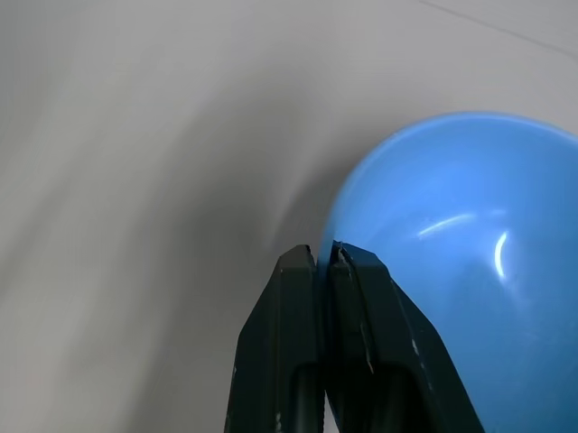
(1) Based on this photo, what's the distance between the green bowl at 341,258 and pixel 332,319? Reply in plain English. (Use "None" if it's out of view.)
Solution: None
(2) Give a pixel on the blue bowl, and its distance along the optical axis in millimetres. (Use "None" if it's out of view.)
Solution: 469,243, 138 millimetres
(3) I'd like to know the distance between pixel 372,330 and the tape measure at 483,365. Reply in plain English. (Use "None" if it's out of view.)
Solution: None
